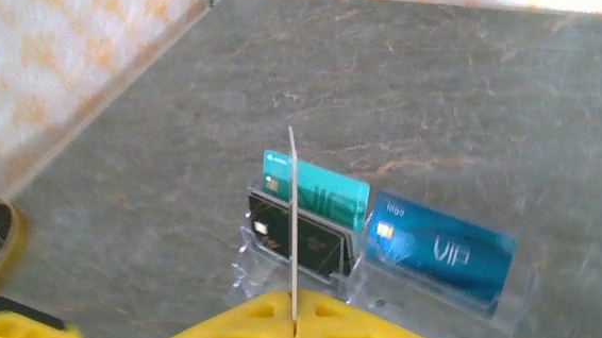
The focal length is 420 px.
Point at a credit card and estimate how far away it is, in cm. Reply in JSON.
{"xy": [460, 254], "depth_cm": 24.5}
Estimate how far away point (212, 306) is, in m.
0.38
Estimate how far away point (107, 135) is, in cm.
59.2
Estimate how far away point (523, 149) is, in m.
0.38
